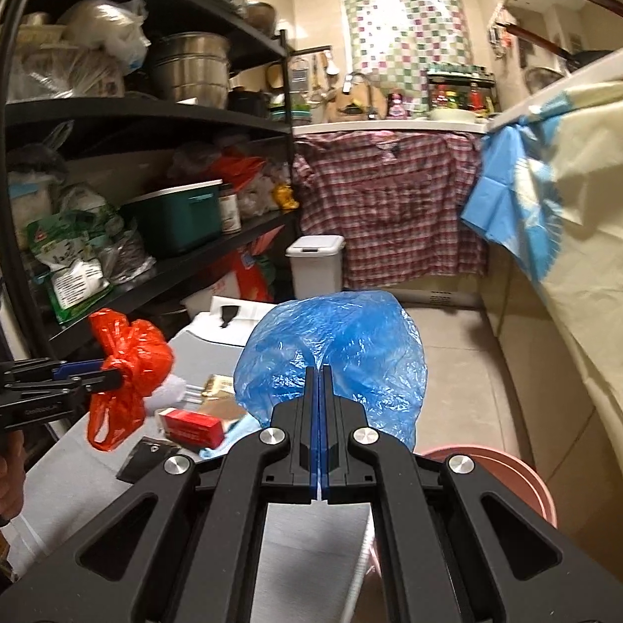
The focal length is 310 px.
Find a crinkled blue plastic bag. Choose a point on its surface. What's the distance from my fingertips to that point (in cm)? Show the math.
Where the fingertips would meet: at (319, 387), depth ≈ 12.9 cm
Crinkled blue plastic bag: at (363, 334), depth ≈ 14.9 cm
Forward = object depth - fingertip depth = 14.9 - 12.9 = 2.0 cm
Right of the fingertips ≈ 2.1 cm
Down from the fingertips ≈ -2.1 cm
Total distance = √(forward² + right² + down²) = √(2.0² + 2.1² + (-2.1)²) = 3.6 cm
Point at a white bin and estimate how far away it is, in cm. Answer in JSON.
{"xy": [316, 258], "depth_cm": 113.0}
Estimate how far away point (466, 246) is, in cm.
113.3
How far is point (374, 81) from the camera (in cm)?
143.2
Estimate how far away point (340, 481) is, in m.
0.066
